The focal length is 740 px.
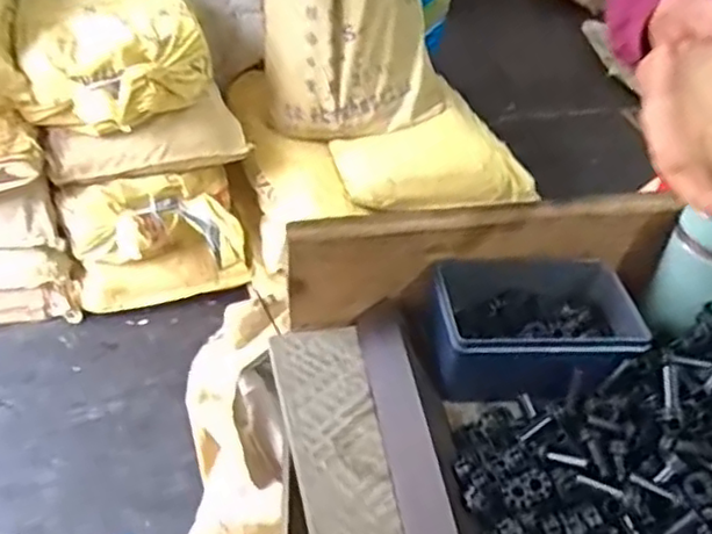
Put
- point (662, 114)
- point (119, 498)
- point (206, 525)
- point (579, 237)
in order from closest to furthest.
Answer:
point (662, 114), point (579, 237), point (206, 525), point (119, 498)

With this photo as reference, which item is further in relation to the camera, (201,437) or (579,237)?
(201,437)

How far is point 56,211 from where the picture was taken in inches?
65.57

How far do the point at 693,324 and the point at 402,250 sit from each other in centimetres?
24.9

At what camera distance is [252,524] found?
36.09 inches

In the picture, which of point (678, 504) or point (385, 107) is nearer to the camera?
point (678, 504)

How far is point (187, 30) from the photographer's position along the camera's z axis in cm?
161.0

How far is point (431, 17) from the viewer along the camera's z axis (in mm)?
2623

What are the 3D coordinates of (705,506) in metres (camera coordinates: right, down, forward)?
(0.210, 0.144, 0.452)

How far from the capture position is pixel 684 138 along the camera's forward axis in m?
0.455

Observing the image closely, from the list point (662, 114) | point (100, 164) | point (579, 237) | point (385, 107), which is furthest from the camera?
point (385, 107)

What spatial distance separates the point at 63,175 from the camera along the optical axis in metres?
1.635

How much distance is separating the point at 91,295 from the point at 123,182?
11.98 inches

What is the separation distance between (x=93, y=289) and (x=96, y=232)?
0.564 ft

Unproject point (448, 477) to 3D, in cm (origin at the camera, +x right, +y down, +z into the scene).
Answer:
(6.0, 13.7, 48.5)

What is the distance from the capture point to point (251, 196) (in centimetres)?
198.9

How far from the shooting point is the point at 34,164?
1.569 metres

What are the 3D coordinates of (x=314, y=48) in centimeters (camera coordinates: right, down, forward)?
(-9.9, -51.5, 173.9)

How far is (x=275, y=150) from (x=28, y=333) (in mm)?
772

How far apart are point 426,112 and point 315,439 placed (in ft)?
4.979

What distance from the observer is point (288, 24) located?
5.800 ft

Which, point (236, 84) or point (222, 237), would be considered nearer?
point (222, 237)

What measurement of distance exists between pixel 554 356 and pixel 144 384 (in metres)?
1.270
